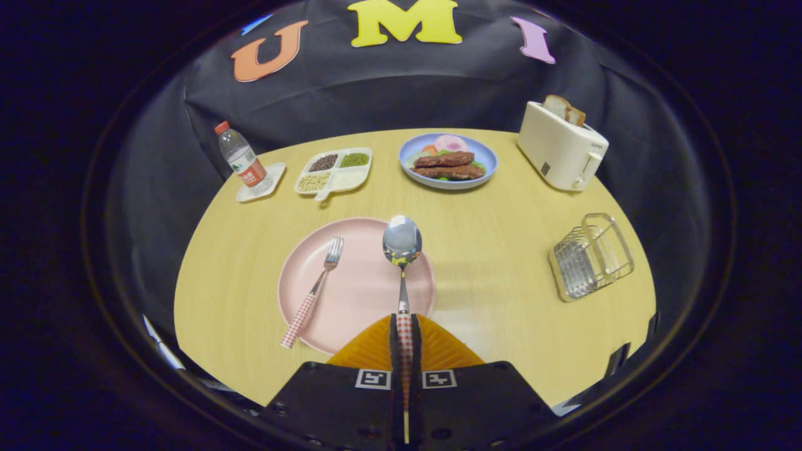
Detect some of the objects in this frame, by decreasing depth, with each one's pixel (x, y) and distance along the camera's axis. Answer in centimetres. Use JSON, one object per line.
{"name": "blue plate", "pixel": [484, 155], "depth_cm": 40.5}
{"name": "white divided tray", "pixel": [348, 178], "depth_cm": 38.0}
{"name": "brown meat", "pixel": [453, 159], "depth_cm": 35.2}
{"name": "brown meat", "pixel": [470, 171], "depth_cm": 33.6}
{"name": "metal fork", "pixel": [334, 254], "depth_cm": 28.0}
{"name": "pink plate", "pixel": [363, 289], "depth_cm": 24.9}

